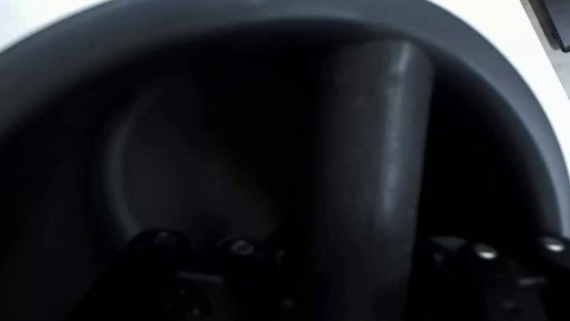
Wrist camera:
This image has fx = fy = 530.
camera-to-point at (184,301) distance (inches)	4.3
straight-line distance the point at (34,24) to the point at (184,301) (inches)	15.7
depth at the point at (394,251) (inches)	4.9
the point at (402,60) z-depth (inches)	4.7
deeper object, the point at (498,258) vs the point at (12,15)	point at (12,15)
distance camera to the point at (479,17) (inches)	16.8
